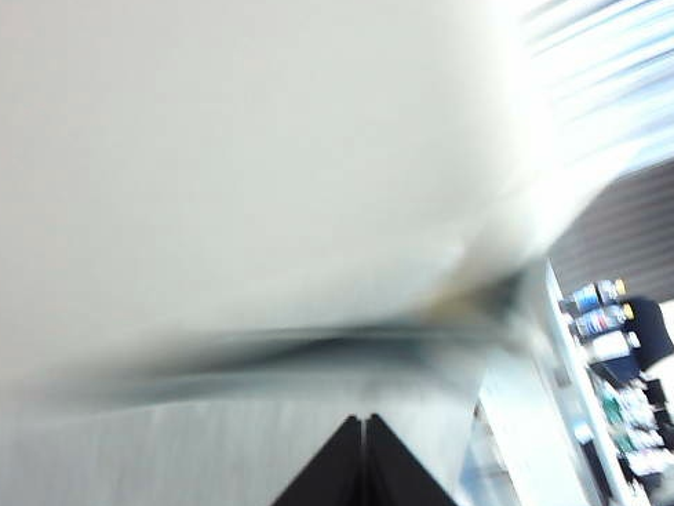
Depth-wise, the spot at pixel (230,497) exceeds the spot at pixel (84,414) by 63 millimetres.
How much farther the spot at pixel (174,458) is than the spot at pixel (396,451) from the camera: 189 millimetres.
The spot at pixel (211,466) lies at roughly 320 millimetres from the camera.
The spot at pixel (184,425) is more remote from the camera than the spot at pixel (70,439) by 59 millimetres.
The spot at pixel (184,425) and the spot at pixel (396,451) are 225 millimetres apart.
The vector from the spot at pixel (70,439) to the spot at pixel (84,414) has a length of 12 millimetres.
